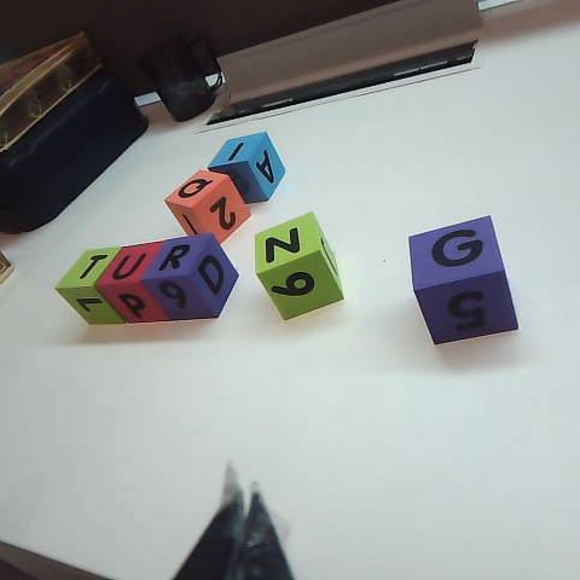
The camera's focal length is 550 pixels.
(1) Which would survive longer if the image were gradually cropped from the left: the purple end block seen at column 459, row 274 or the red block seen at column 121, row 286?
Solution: the purple end block
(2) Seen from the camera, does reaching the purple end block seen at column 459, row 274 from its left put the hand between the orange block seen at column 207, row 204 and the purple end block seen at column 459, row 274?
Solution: yes
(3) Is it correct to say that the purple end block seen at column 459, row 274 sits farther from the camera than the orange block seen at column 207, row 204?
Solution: no
